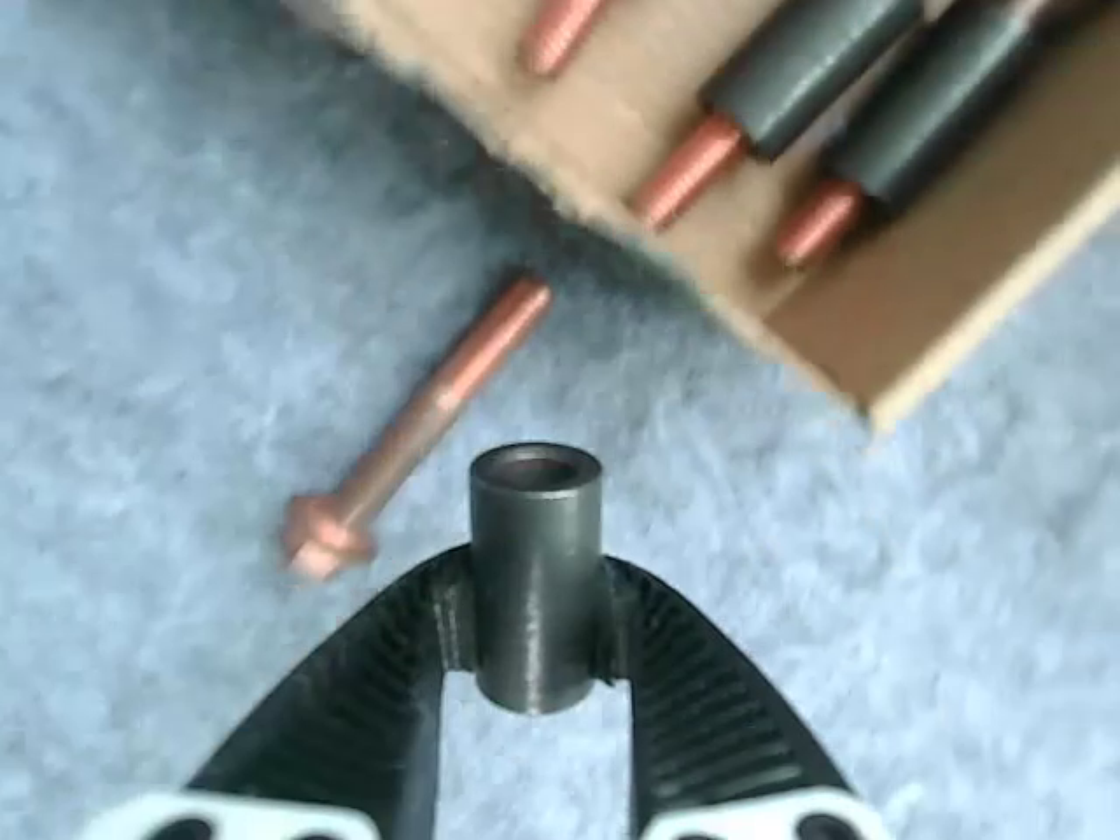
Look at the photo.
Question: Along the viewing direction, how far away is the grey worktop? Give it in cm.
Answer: It's about 14.9 centimetres away.

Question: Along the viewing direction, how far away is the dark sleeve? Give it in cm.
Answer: It's about 10.4 centimetres away.

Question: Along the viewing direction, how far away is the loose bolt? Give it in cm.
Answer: It's about 15.3 centimetres away.

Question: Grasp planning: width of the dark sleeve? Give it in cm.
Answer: About 1.9 centimetres, judging by the image.

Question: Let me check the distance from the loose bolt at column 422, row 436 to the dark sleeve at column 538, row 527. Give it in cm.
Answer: About 5.6 centimetres, straight-line.

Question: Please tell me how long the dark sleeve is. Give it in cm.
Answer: Around 3.9 centimetres, longest side.

